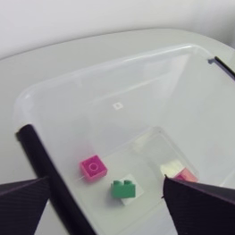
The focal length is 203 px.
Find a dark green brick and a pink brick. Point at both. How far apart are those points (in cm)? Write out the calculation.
Dark green brick: at (122, 189), depth ≈ 29.1 cm
Pink brick: at (94, 166), depth ≈ 30.7 cm
Difference in the image plane ≈ 5.4 cm
Depth difference = 30.7 - 29.1 = 1.6 cm
Distance = √(difference in the image plane² + depth difference²) = √(5.4² + 1.6²) = 5.6 cm
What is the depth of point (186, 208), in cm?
8.2
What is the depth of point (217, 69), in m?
0.257
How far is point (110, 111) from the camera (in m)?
0.262
